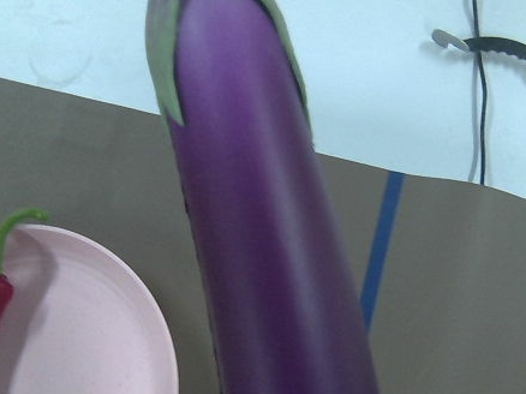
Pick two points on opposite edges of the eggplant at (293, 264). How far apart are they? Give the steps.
Physical span ≈ 2.8 cm
Opposite edges: (203, 282), (345, 255)
Apparent span = √((345 − 203)² + (282 − 255)²) = 145 px
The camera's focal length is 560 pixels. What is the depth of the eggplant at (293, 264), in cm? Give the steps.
Distance = focal length × physical span ÷ apparent span = 560 × 2.8 ÷ 145 = 10.8 cm
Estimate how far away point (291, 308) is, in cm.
10.1
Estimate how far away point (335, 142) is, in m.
0.468
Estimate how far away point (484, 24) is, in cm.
47.2
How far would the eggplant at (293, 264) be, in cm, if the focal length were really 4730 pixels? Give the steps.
Distance = focal length × physical span ÷ apparent span = 4730 × 2.8 ÷ 145 = 91.3 cm
